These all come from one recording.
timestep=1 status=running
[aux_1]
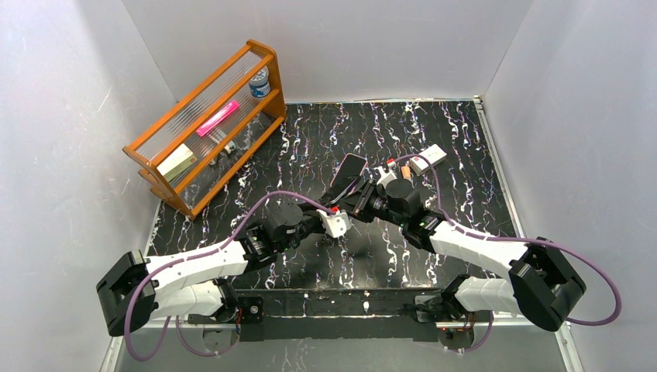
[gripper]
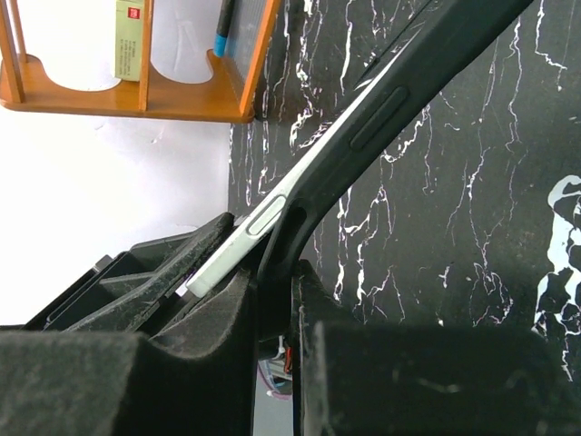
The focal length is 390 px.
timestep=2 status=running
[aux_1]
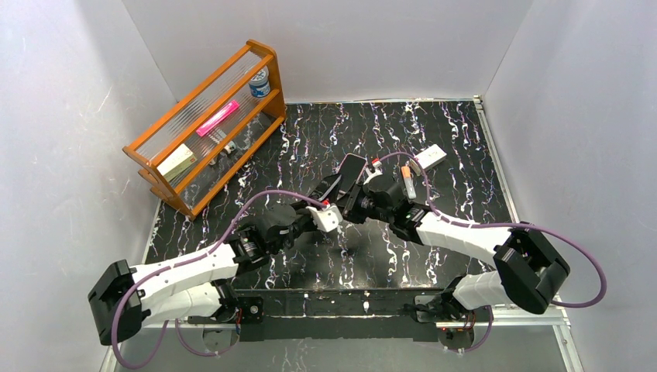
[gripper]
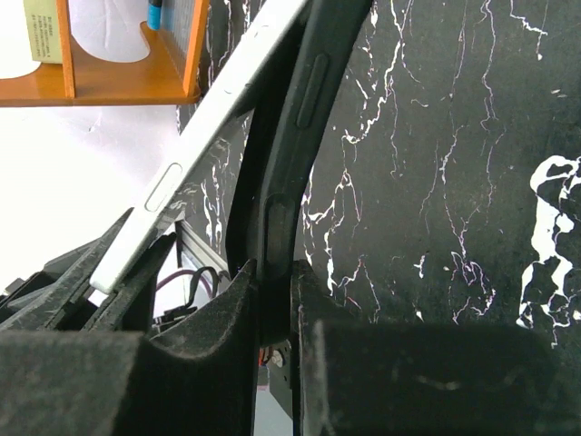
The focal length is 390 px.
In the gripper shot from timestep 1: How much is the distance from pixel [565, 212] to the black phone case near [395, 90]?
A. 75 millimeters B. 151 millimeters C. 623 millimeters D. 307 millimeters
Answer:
B
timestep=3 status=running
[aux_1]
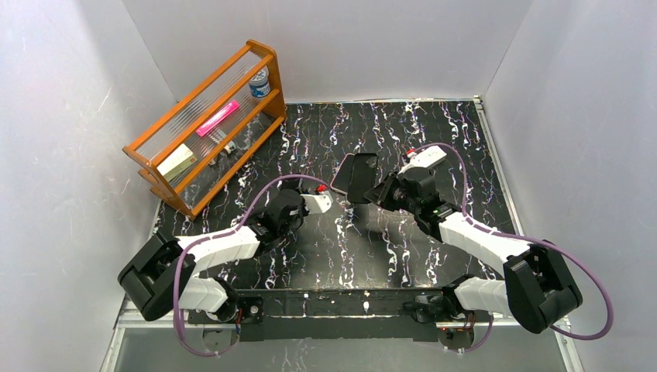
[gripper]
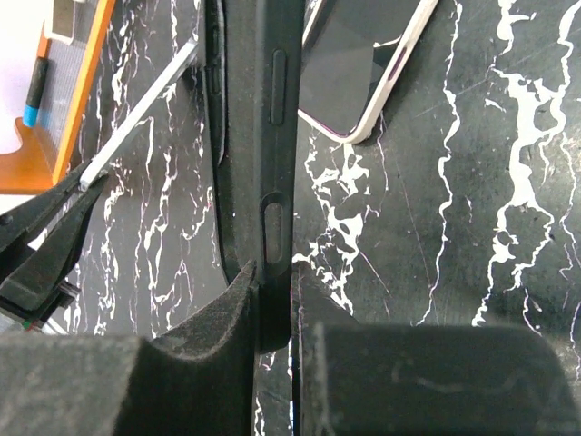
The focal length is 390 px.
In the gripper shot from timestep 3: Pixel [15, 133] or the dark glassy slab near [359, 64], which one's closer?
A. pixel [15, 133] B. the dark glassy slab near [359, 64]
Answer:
B
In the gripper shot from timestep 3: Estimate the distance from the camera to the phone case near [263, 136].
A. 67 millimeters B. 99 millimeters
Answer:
B
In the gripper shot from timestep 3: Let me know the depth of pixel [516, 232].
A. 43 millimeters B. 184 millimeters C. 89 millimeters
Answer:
B
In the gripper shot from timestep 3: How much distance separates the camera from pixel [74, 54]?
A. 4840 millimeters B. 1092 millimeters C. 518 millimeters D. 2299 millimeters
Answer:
C
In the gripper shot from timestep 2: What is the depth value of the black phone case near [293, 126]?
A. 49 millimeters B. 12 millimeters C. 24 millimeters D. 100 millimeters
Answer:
D
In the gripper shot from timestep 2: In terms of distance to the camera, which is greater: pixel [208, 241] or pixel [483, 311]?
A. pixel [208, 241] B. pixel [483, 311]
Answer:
A
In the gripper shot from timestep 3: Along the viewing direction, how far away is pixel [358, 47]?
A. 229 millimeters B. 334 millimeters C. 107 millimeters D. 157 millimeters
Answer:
A
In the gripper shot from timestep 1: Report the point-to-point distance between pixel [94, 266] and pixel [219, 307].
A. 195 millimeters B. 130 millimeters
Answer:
B
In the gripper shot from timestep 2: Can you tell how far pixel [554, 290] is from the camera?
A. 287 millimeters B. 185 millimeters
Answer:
B
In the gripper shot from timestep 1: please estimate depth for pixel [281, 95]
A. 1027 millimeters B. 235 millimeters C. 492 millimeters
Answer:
C
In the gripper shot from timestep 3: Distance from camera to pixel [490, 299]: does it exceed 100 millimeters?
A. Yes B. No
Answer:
A
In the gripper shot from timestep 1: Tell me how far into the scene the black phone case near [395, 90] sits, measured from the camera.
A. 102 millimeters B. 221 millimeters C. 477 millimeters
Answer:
A
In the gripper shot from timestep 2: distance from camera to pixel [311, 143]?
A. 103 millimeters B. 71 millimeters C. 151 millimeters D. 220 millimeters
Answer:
A
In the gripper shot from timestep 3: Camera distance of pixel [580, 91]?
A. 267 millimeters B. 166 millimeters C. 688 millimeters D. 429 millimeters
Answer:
B
